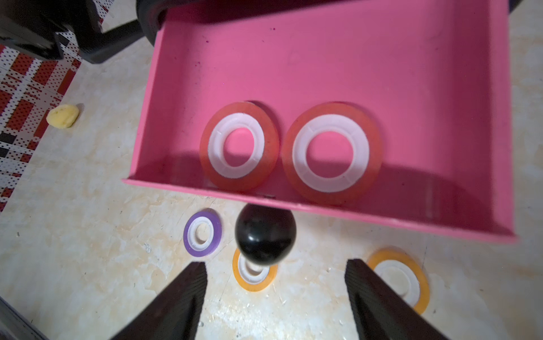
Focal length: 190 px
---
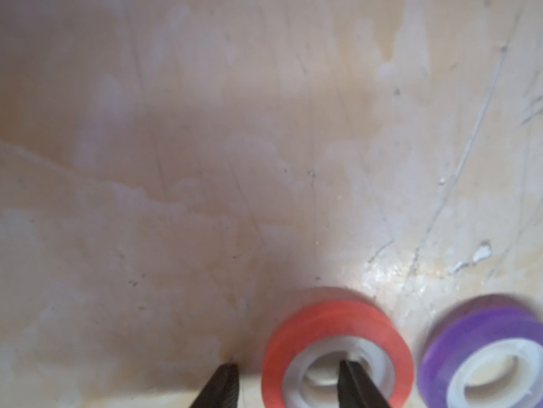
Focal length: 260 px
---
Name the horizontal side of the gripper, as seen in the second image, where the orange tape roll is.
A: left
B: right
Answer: B
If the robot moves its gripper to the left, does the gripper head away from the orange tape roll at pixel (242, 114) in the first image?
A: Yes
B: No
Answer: B
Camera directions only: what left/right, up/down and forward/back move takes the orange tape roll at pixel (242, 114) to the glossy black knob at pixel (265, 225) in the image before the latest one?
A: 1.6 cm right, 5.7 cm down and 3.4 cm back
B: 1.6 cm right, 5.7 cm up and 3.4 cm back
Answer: A
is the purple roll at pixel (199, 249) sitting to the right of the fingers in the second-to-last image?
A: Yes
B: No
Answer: B
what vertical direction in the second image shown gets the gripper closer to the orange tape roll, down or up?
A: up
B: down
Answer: A
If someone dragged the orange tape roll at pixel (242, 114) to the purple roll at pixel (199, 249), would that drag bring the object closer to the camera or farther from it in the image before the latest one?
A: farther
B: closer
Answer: A
